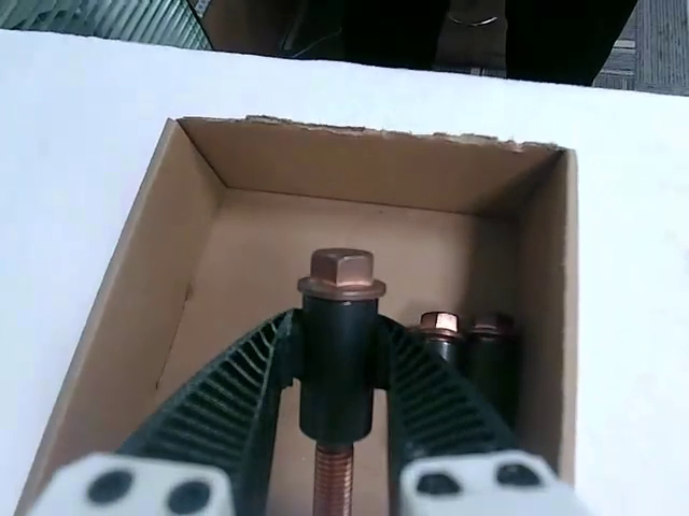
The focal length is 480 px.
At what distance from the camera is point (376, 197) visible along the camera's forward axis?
215mm

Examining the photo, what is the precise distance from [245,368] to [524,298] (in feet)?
0.37

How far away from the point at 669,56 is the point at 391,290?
1.12 meters

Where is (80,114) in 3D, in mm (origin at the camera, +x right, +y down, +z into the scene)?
(-152, -80, 270)

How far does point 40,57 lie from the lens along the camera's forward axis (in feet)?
0.96

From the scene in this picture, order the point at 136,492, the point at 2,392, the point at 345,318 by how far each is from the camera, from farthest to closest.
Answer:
the point at 2,392 > the point at 345,318 > the point at 136,492

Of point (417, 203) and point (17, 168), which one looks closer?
point (417, 203)

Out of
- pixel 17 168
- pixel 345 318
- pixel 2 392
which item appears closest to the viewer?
pixel 345 318

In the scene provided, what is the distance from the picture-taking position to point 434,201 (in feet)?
0.69

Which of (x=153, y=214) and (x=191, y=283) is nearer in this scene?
(x=153, y=214)

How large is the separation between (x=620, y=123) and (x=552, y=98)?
33 millimetres

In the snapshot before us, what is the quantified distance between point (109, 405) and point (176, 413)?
97mm

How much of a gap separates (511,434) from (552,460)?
2.09 inches

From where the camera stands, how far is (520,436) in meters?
0.16

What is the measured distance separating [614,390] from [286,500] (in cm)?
12.6

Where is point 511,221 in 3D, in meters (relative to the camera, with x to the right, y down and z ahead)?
(0.068, -0.015, 0.208)

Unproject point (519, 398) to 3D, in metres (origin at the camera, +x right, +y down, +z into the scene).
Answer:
(0.056, 0.048, 0.164)

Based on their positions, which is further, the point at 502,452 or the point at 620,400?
the point at 620,400

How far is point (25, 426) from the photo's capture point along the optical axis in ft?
0.66

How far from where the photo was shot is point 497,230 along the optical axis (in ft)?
0.69

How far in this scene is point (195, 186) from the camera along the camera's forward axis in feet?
0.69

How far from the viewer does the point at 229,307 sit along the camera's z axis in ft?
0.69

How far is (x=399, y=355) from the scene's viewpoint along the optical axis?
0.12 meters
